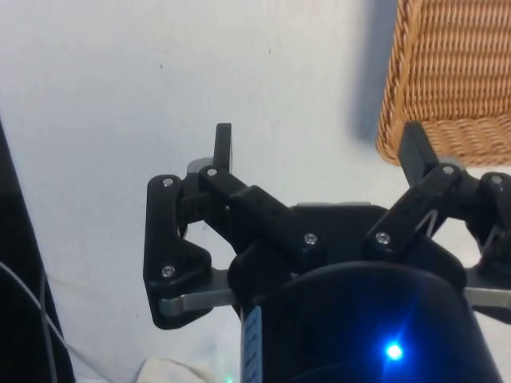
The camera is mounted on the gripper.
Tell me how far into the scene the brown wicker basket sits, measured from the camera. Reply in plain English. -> Depth: 50.3 cm.
